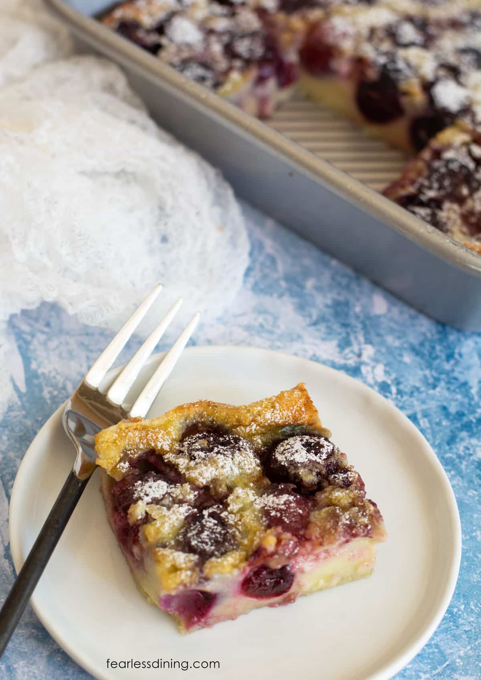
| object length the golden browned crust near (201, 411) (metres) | 0.06 |
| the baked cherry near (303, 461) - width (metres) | 0.02 |
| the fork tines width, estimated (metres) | 0.02 |
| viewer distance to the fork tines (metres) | 0.29 |
